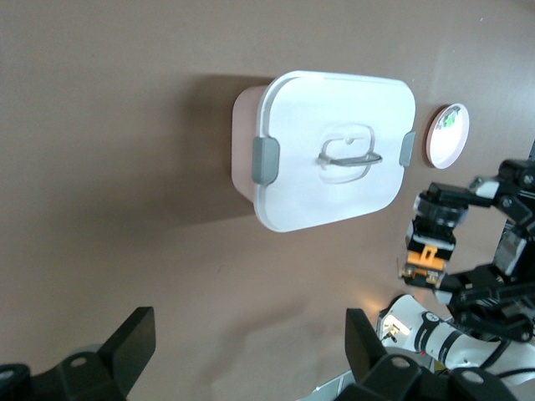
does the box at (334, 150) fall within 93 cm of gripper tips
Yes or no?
yes
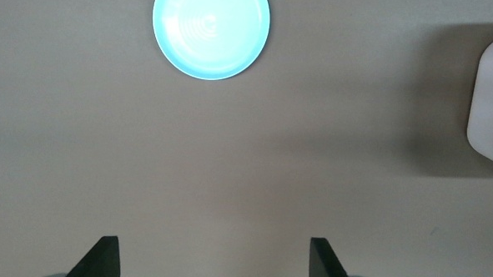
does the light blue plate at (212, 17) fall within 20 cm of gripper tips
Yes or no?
no
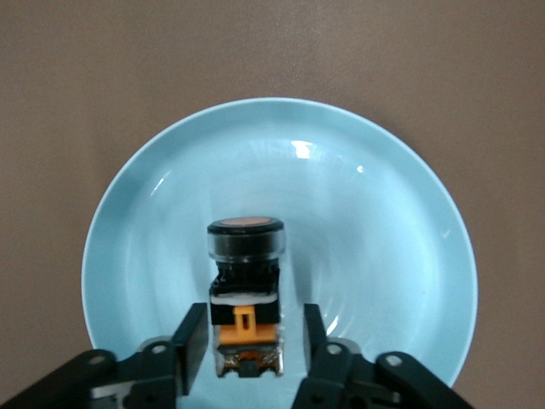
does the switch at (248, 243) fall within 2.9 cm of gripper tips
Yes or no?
no
